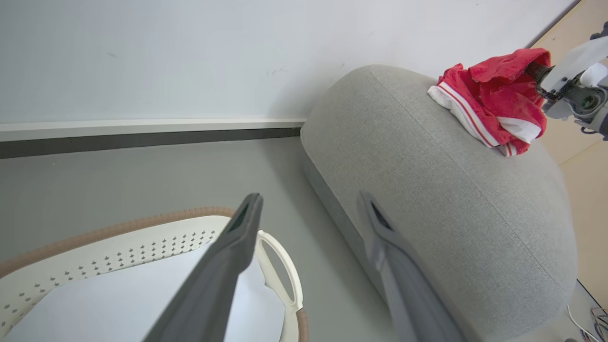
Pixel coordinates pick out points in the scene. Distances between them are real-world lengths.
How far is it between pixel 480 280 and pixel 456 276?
3.2 cm

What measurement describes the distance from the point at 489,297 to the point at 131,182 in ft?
2.065

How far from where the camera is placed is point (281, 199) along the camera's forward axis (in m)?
0.582

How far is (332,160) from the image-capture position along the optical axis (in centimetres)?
49.9

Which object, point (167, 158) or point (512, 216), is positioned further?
point (167, 158)

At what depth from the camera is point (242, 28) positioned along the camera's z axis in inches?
15.73

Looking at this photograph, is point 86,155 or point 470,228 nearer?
point 470,228

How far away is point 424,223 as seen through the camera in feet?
1.250

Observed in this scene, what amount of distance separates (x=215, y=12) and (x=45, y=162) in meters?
0.383

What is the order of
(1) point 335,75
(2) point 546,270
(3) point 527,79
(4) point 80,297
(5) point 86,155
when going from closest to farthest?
(4) point 80,297
(2) point 546,270
(3) point 527,79
(5) point 86,155
(1) point 335,75

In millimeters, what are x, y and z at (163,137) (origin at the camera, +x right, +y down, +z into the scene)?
(-303, -92, 494)

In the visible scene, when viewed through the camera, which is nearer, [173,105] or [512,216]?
[512,216]

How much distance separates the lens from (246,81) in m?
0.494

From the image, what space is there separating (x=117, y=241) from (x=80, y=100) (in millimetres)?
265

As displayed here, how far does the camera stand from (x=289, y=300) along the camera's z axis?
0.970 feet

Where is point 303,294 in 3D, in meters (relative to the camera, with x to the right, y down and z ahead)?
(-0.002, 0.226, 0.458)

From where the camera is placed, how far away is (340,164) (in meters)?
0.485

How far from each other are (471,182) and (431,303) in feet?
1.228

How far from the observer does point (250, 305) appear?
332mm

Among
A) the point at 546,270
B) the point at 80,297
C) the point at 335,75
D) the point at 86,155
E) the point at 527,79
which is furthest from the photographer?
the point at 335,75

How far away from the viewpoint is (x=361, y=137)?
0.441 m

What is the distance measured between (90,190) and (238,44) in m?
0.364

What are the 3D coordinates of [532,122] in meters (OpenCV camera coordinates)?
(0.374, -0.095, 0.366)
